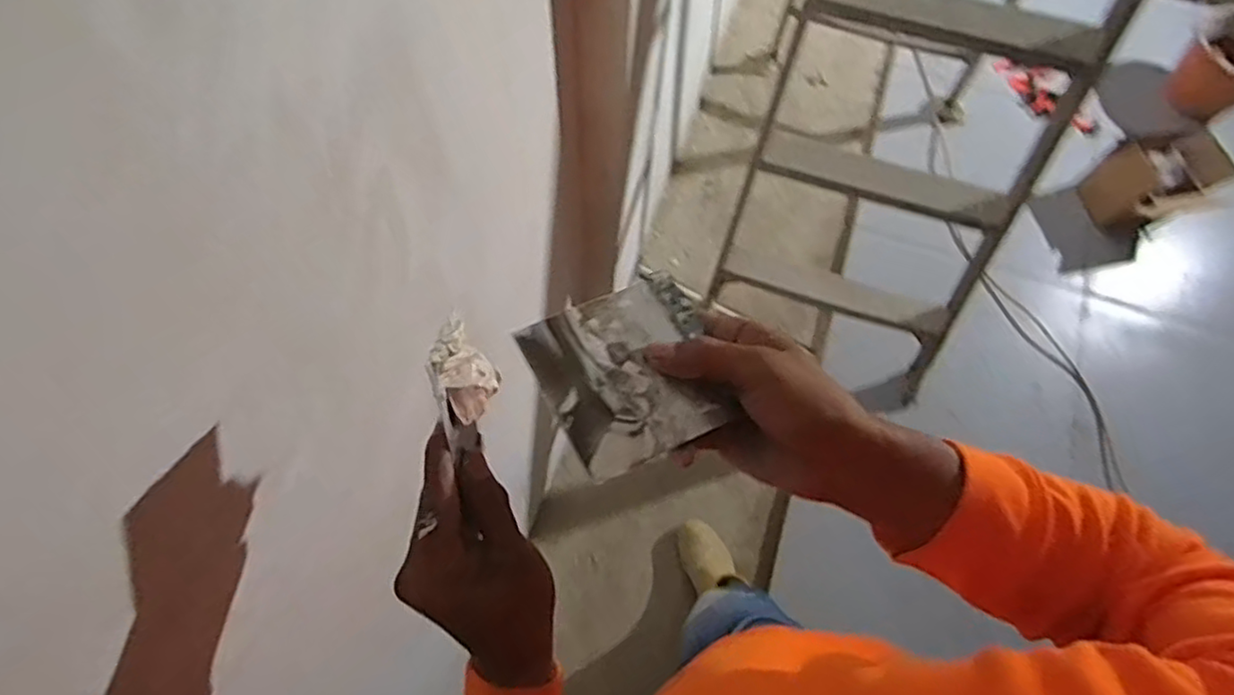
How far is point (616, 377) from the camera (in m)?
0.38
